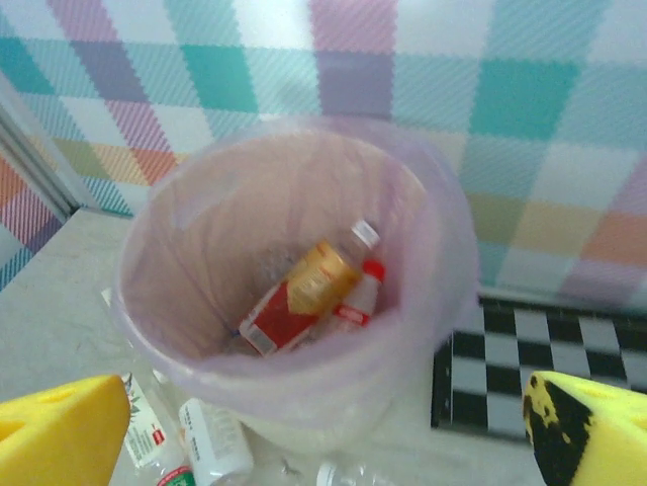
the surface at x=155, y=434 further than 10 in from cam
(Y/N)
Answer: Y
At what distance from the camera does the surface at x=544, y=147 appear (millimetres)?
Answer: Somewhere near 433 mm.
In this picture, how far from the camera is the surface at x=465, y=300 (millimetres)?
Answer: Approximately 267 mm.
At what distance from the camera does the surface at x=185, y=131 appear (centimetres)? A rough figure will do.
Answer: Around 59 cm.
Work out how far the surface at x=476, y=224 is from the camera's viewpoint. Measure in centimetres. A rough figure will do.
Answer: 55 cm from the camera.
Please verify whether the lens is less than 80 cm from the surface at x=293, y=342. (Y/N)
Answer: Y
